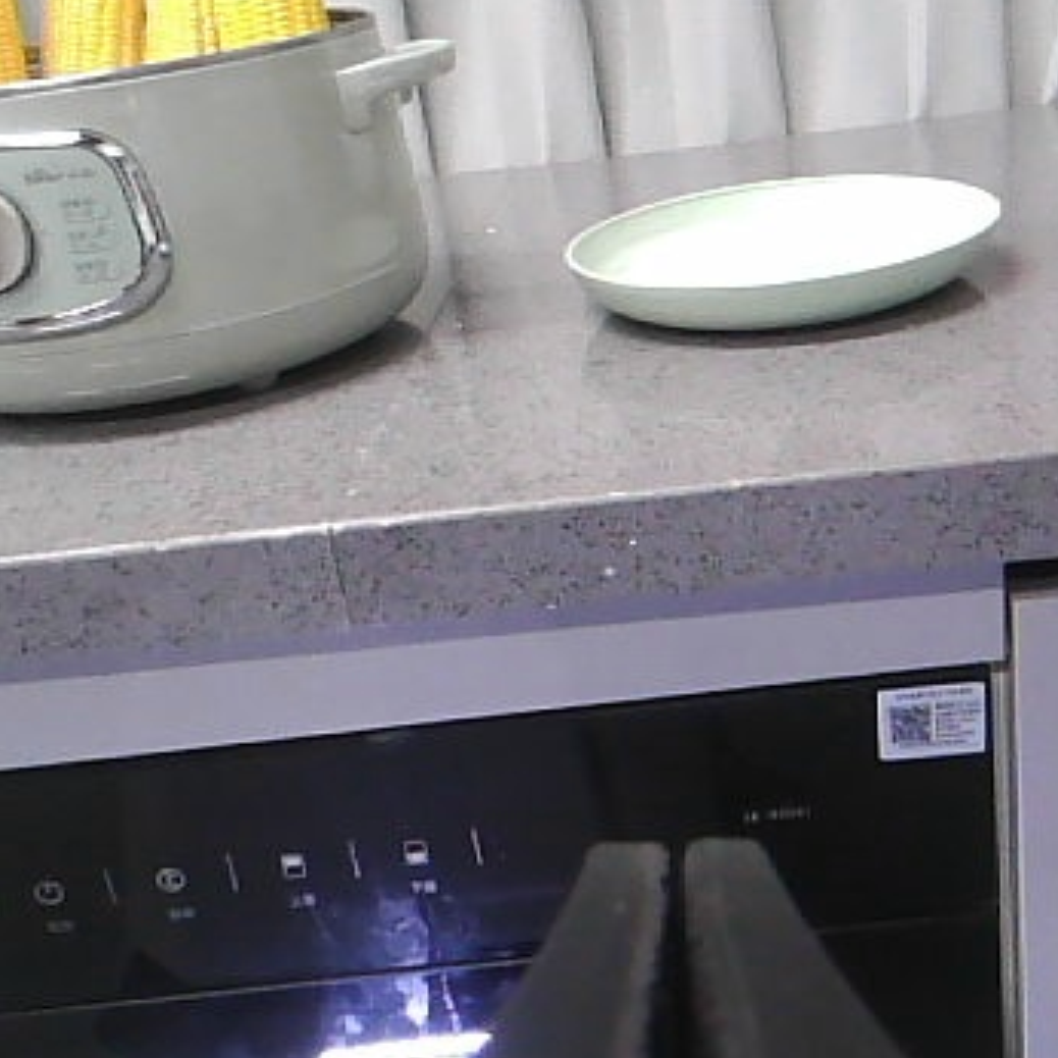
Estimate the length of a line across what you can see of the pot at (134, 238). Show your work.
Real span ≈ 12.4 cm
Opposite edges: (112, 72), (157, 399)
Span in pixels = √((157 - 112)² + (399 - 72)²) = 330 px
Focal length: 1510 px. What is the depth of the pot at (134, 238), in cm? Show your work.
Distance from the camera = focal length · real span / span in pixels = 1510 · 12.4 / 330 = 56.7 cm
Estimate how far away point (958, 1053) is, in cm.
62.3
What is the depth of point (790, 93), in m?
1.068
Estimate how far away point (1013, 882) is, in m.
0.585
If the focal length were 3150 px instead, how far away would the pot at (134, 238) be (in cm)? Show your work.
Distance from the camera = focal length · real span / span in pixels = 3150 · 12.4 / 330 = 118.4 cm
